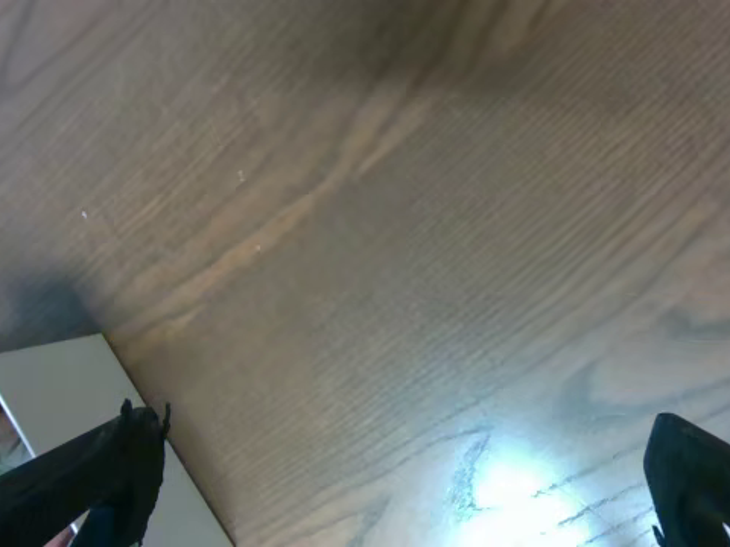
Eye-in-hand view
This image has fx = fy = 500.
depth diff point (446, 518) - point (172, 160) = -4.9 cm
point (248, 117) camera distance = 34.4 cm
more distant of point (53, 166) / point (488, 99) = Point (53, 166)
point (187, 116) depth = 35.9 cm
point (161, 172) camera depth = 36.7 cm
